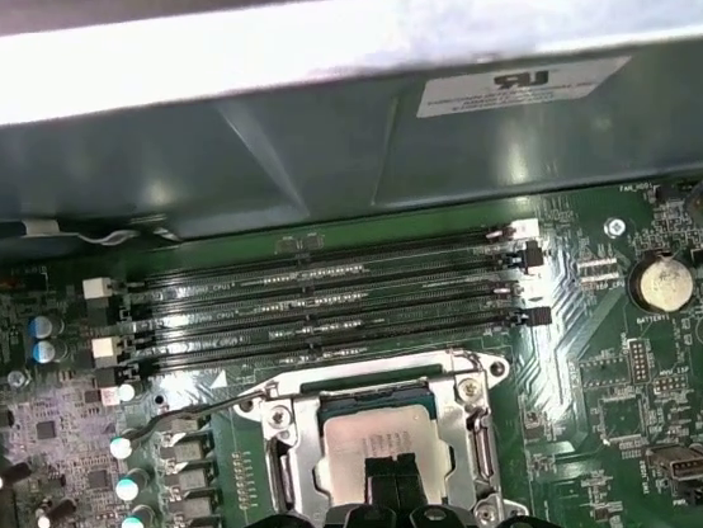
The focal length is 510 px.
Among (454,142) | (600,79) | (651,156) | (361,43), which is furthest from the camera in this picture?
(651,156)

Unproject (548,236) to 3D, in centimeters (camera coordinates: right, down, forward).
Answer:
(7.5, -1.0, 18.9)

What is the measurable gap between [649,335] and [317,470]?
0.13 metres

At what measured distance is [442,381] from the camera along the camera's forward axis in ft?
0.59

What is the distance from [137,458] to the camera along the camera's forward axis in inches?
7.26

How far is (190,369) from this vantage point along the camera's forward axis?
186 mm

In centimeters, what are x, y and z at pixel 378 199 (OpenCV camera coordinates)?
(0.9, -2.1, 16.3)

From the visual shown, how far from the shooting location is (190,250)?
187 millimetres

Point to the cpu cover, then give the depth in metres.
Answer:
[292, 439], 0.182 metres

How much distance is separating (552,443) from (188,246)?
15.5 centimetres

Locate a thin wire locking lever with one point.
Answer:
[194, 408]

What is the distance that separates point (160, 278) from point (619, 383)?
0.18 meters

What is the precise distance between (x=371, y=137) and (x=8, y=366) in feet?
0.56

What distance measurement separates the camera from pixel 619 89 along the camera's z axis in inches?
3.38

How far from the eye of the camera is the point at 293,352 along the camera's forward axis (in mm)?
186

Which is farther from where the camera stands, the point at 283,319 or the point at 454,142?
the point at 283,319

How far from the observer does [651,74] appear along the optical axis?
8.0cm

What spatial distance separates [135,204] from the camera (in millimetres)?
129

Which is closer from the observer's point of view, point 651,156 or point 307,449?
point 651,156
